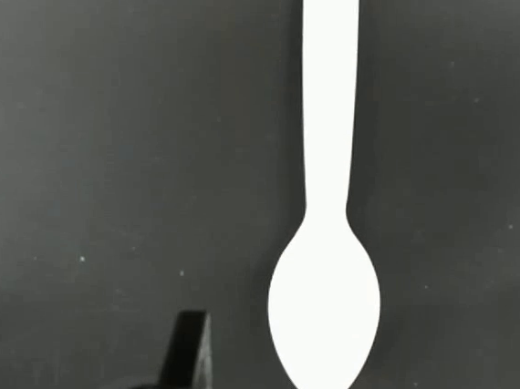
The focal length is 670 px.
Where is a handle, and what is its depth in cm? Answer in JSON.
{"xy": [335, 127], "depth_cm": 17.5}
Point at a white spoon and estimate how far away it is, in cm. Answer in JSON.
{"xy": [323, 289], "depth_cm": 18.7}
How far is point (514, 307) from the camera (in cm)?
20.0
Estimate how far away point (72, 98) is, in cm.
17.8
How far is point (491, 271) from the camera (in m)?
0.20
